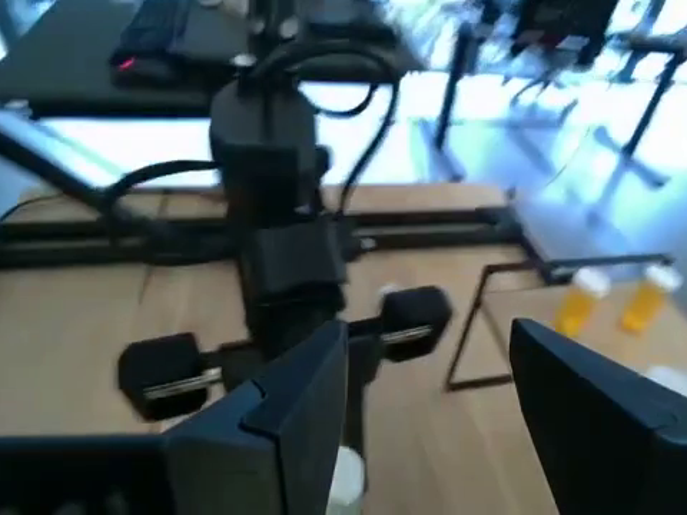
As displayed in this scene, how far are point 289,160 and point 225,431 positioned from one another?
219 mm

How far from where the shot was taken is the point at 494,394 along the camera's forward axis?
1.649 ft

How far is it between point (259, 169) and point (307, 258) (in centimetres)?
5.7

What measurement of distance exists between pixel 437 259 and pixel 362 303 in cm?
14.8

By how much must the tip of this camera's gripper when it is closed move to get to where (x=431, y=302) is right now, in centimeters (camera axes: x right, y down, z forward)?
(3.5, 1.0, 18.8)

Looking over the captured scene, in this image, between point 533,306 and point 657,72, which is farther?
point 657,72

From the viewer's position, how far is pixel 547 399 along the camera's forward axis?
0.082 metres

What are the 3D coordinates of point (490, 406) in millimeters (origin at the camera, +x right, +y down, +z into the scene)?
(160, 163, 490)

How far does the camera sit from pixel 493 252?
69.6 centimetres

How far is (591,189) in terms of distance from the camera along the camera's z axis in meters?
2.557

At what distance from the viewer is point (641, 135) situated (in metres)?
2.920

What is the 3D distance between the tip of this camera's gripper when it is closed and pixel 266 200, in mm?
194

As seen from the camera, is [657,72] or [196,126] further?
[657,72]

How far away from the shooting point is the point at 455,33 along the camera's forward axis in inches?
93.53

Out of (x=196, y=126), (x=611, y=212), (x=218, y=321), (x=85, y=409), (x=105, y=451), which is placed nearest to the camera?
(x=105, y=451)

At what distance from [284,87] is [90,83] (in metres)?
0.744

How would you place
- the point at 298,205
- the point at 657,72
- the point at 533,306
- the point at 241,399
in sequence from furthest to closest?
the point at 657,72 > the point at 533,306 > the point at 298,205 > the point at 241,399

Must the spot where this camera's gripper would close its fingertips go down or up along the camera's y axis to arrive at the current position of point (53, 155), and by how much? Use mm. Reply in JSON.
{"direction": "up", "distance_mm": 133}

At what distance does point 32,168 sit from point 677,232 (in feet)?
9.042

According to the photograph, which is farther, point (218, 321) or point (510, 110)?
point (510, 110)

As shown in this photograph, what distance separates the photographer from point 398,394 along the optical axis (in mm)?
496

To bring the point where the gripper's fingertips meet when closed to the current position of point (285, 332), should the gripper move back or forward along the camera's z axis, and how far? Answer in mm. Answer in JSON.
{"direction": "forward", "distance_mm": 154}

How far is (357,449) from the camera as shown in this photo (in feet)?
0.833

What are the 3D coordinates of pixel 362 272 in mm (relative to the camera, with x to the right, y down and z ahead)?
(29, 21, 640)

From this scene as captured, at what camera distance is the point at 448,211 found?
73.3 centimetres

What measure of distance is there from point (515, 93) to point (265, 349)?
3.752m

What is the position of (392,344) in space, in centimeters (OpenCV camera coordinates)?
(3.2, 5.4, 28.8)
